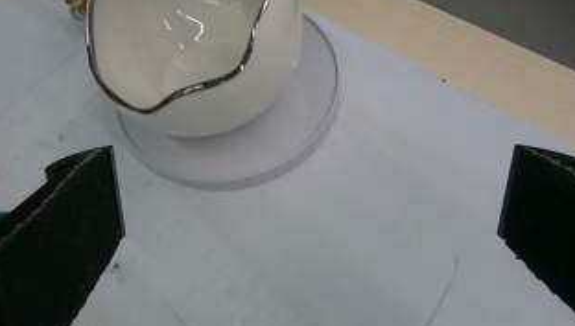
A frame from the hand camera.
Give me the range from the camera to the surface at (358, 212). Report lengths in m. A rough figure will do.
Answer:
About 0.26m
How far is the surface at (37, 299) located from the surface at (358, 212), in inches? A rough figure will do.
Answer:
About 8in
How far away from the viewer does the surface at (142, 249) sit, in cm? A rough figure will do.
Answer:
About 26cm
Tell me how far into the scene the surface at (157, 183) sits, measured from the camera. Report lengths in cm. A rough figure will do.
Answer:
About 27cm
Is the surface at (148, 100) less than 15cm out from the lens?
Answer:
No
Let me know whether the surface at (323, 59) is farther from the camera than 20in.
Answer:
No
